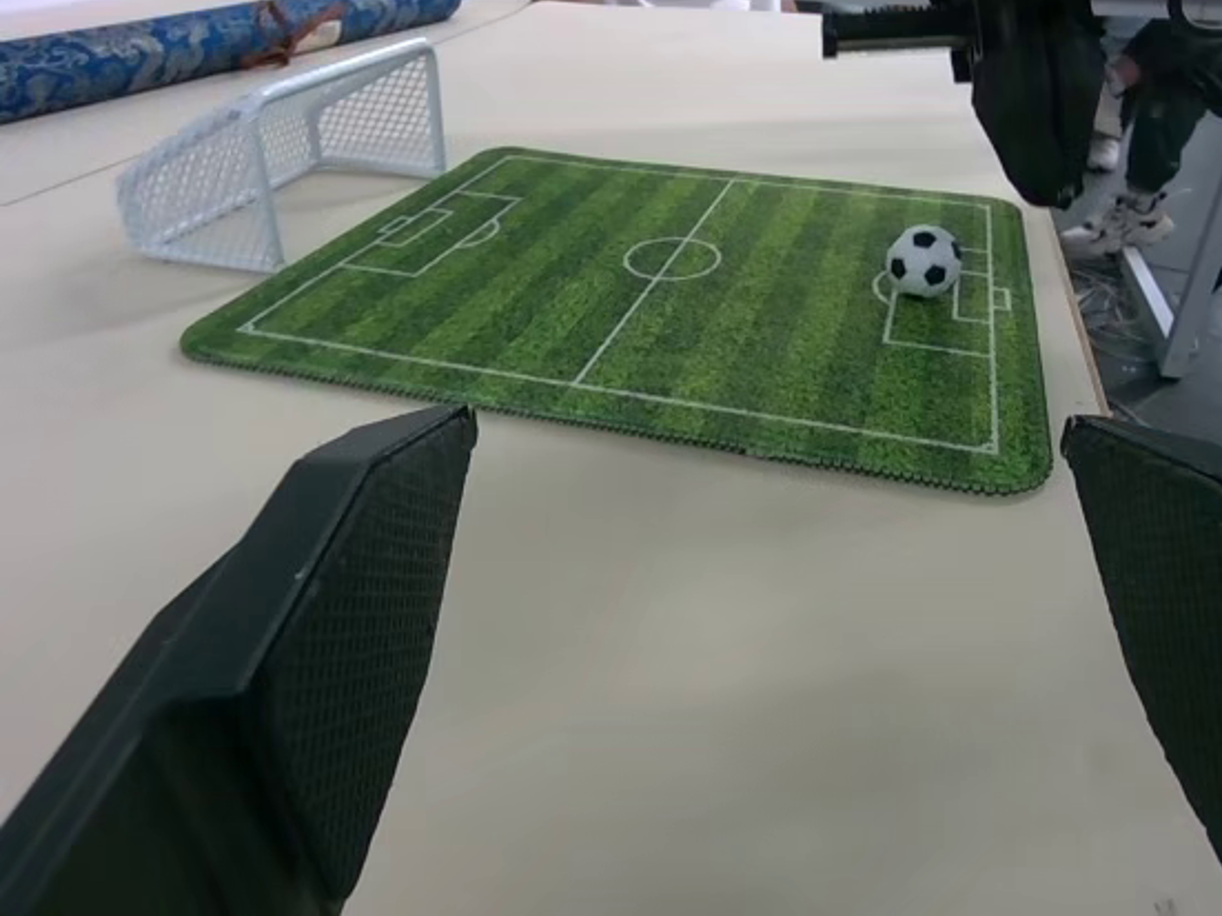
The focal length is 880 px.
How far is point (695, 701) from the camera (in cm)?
14.6
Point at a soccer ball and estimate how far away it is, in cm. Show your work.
Pixel: (923, 260)
Edge pixels: (886, 262), (961, 262)
Apparent size = 961 − 886 = 75 px
Physical size ≈ 2.3 cm
Depth = focal length × physical size / apparent size = 880 × 2.3 / 75 = 27.0 cm
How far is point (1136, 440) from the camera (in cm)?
8.9
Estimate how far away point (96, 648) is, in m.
0.152
